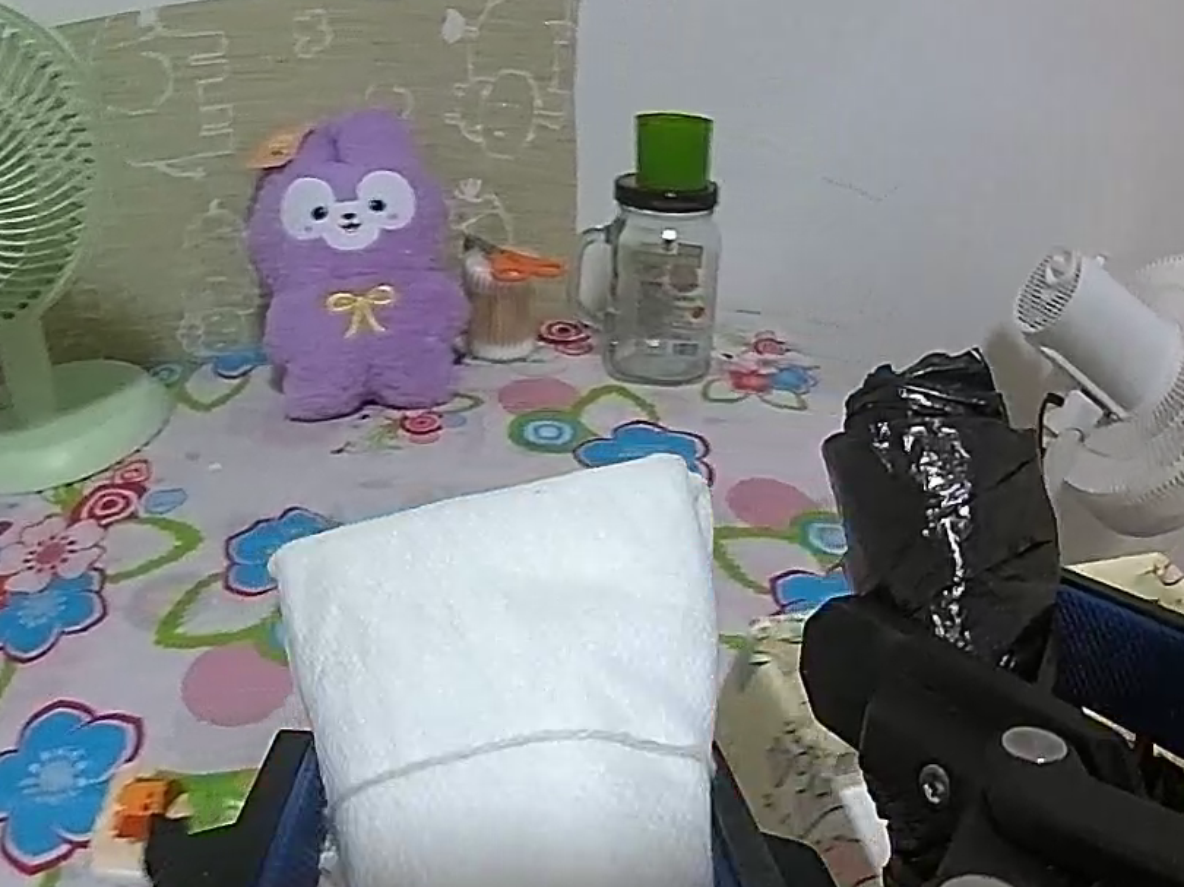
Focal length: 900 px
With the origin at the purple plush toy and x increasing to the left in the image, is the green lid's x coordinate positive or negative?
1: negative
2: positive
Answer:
1
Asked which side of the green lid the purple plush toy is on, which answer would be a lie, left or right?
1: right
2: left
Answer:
1
